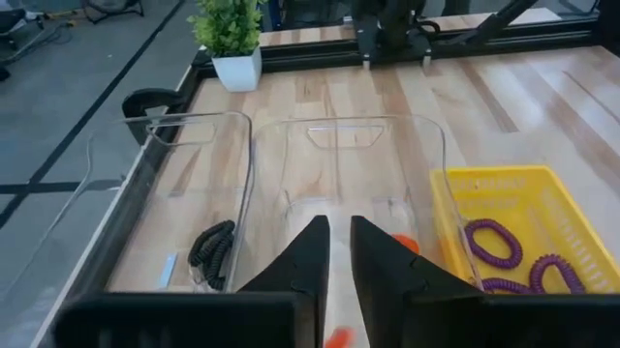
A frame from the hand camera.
the spot at pixel 156,69 depth: 2627 mm
camera-to-spot at pixel 45,322 distance: 277 mm
the spot at pixel 396,275 compared to the spot at pixel 401,217, nearer: the spot at pixel 396,275
